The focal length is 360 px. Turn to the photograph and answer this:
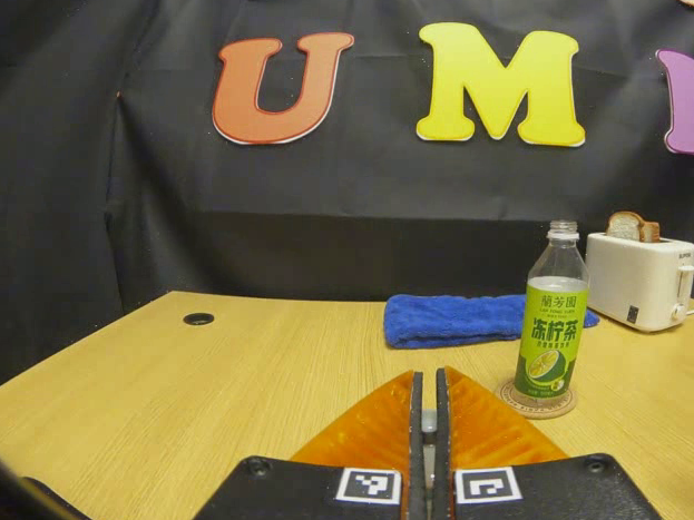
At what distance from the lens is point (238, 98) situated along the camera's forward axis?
65.8 cm

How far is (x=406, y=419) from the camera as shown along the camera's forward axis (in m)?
0.108

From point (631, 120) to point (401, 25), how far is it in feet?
1.769

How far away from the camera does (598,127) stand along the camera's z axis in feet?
1.716

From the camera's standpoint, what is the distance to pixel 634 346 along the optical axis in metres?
0.363

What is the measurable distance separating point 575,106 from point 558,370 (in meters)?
0.589

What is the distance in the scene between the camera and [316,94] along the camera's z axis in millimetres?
631

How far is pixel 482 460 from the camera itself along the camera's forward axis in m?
0.078

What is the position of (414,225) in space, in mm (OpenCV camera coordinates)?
(117, -68, 607)

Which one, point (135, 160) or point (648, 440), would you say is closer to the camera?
point (648, 440)

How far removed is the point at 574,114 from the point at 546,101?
6.5cm

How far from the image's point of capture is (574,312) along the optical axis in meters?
0.249

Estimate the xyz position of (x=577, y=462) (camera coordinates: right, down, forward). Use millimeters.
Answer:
(51, 59, 60)

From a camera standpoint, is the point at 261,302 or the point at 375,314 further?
the point at 261,302

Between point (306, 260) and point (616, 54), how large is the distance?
83.7 cm

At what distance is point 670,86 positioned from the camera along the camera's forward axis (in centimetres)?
44.1

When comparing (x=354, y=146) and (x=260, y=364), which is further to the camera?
(x=354, y=146)
